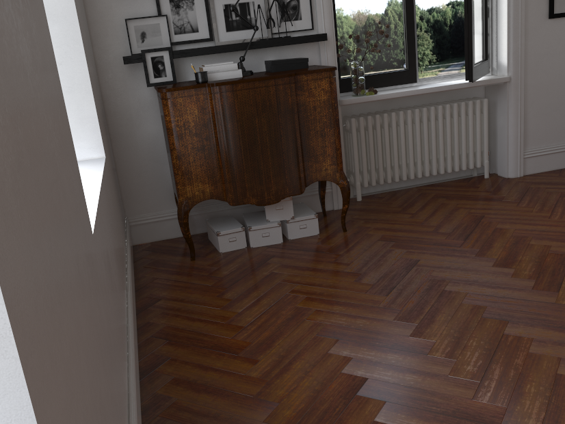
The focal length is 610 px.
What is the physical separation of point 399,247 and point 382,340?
127 cm

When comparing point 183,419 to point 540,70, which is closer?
point 183,419

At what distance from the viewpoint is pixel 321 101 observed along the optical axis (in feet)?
13.9

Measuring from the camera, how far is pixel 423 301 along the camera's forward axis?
3270mm

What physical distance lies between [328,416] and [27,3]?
70.3 inches

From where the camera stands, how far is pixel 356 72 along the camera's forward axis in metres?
4.97

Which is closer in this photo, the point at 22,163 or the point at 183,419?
the point at 22,163

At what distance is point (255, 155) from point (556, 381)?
2.39 meters

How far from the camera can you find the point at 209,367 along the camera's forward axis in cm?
285

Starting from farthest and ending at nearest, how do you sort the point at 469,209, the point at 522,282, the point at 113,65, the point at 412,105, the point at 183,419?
the point at 412,105 → the point at 469,209 → the point at 113,65 → the point at 522,282 → the point at 183,419

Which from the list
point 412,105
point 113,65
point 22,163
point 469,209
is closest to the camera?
point 22,163

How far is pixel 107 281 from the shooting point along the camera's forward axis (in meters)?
2.27

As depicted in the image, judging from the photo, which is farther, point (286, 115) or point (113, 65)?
point (113, 65)

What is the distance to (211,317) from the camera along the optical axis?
3371mm

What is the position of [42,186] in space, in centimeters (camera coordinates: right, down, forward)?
(-49, -5, 124)

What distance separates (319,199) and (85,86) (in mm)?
2150

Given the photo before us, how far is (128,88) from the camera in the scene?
4.50 m

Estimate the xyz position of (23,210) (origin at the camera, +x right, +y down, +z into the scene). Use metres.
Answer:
(-0.43, 0.00, 1.02)

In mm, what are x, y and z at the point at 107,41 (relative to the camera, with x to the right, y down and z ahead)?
(-1258, -1227, 4392)

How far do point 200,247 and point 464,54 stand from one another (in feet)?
19.1

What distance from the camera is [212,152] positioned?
4129 millimetres

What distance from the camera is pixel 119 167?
15.2 ft

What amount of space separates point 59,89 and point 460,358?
1.98 metres
